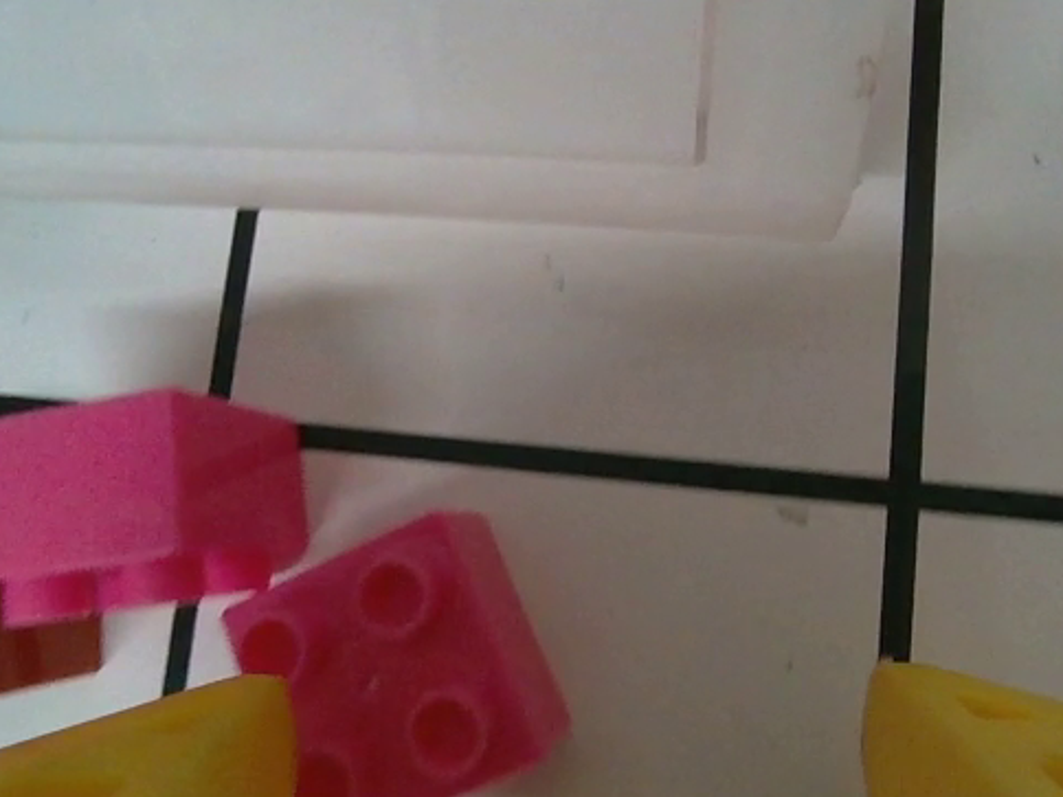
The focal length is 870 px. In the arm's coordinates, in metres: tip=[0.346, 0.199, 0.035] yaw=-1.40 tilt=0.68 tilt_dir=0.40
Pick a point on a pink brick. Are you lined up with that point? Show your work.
Pink brick: at (403, 642)
Where the gripper would land if it went straight down: (604, 689)
Offset right in the picture ≈ -0.020 m
Offset up in the picture ≈ 0.008 m
Picture right, in the arm's axes = (cos(yaw), sin(yaw)) = (cos(-1.40), sin(-1.40)) = (0.170, -0.985)
Picture up, in the arm's axes = (-sin(yaw), cos(yaw)) = (0.985, 0.170)
Move = offset right × picture right + offset up × picture up = -0.020 × (0.170, -0.985) + 0.008 × (0.985, 0.170) = (0.004, 0.021) m
Target = tip + move = (0.346, 0.199) + (0.004, 0.021) = (0.350, 0.220) m
Length of the move = √(0.004² + 0.021²) = 0.021 m
Lined up (within 0.02 m)? 0.021 ≥ 0.02, so no
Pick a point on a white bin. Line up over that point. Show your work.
White bin: at (572, 42)
Where the gripper would land if it went straight down: (604, 689)
Offset right in the picture ≈ 0.004 m
Offset up in the picture ≈ 0.066 m
Picture right, in the arm's axes = (cos(yaw), sin(yaw)) = (cos(-1.40), sin(-1.40)) = (0.170, -0.985)
Picture up, in the arm's axes = (-sin(yaw), cos(yaw)) = (0.985, 0.170)
Move = offset right × picture right + offset up × picture up = 0.004 × (0.170, -0.985) + 0.066 × (0.985, 0.170) = (0.066, 0.007) m
Target = tip + move = (0.346, 0.199) + (0.066, 0.007) = (0.412, 0.206) m
Length of the move = √(0.066² + 0.007²) = 0.066 m
Already lined up (within 0.02 m)? 0.066 ≥ 0.02, so no
